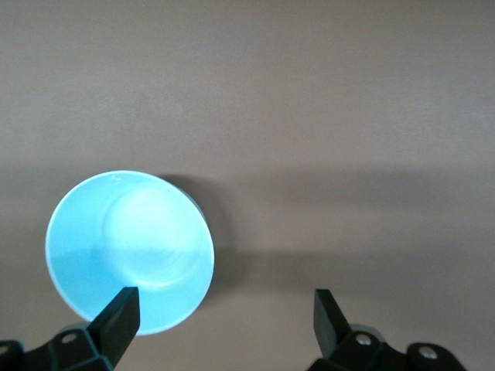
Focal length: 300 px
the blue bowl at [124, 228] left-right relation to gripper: left
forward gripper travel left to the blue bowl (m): 0.087
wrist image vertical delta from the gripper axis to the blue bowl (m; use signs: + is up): +0.015
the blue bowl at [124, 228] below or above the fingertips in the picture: above
